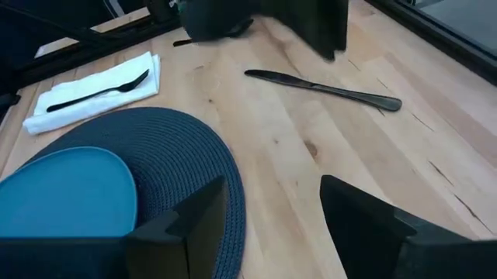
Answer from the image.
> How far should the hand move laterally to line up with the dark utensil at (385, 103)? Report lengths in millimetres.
Maybe 155 millimetres right.
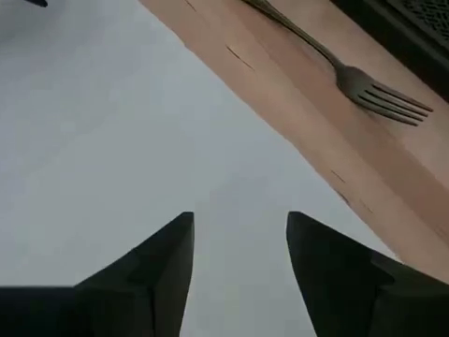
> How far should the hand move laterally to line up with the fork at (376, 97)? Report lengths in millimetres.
Maybe 111 millimetres right.
